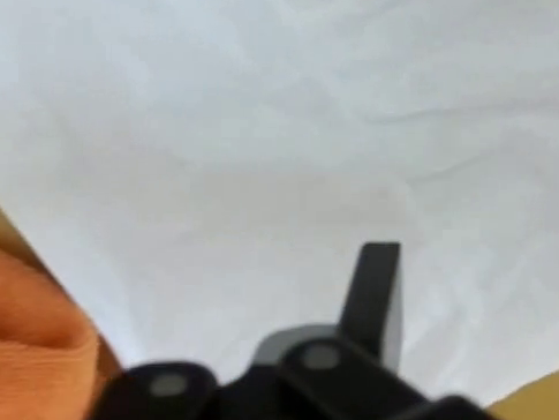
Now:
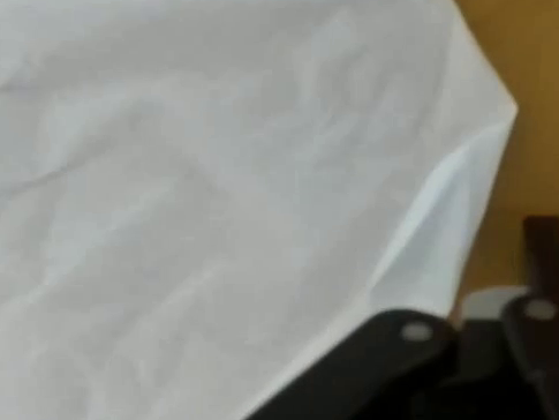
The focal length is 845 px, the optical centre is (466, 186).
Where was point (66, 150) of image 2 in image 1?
[468, 155]
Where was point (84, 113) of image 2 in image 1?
[483, 133]
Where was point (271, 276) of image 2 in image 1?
out of view
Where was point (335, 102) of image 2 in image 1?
out of view
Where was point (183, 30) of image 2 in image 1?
[552, 86]
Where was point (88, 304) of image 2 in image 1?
[470, 251]
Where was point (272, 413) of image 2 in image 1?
on the gripper
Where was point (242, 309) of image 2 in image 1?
out of view
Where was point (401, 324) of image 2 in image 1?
on the gripper
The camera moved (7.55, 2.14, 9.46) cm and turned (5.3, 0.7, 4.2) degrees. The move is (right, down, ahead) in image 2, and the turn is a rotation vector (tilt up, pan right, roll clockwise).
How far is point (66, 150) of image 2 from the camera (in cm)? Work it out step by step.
In image 1: (468, 155)
Lens distortion: small
With the camera's turn undone = (468, 155) rotated by (-5.3, -0.7, -4.2) degrees = (458, 233)
Parallax in x = 458 − 66 = 392 px
Pixels from centre = 458 − 466 = -8 px
Depth = (focal length × move right − pixels from centre × move ahead) ÷ parallax = (845 × 7.55 − (-8) × 9.46) ÷ 392 = (6379.75 − (-75.68)) ÷ 392 = 6455.43 ÷ 392 = 16.5 cm
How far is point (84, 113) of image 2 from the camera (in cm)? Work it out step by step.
In image 1: (483, 133)
Lens distortion: small
With the camera's turn undone = (483, 133) rotated by (-5.3, -0.7, -4.2) degrees = (472, 210)
Parallax in x = 472 − 84 = 388 px
Pixels from centre = 472 − 466 = 6 px
Depth = (focal length × move right − pixels from centre × move ahead) ÷ parallax = (845 × 7.55 − 6 × 9.46) ÷ 388 = (6379.75 − 56.76) ÷ 388 = 6322.99 ÷ 388 = 16.3 cm
